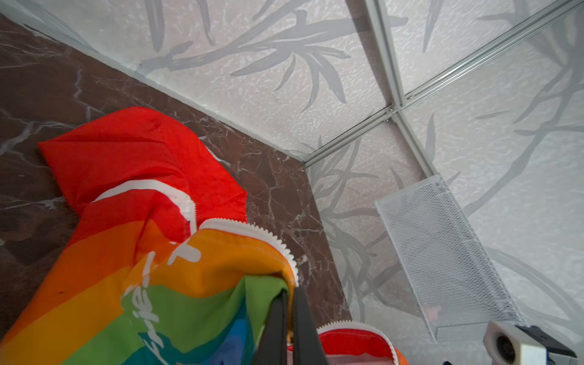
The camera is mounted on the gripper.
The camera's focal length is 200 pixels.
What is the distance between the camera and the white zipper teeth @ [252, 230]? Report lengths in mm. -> 114mm
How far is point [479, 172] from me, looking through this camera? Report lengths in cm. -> 56.8cm
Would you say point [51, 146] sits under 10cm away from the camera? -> no
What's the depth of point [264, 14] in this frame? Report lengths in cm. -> 36.7cm
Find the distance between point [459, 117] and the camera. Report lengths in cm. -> 61.2cm
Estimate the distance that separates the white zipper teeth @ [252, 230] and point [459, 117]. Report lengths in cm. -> 75.2cm
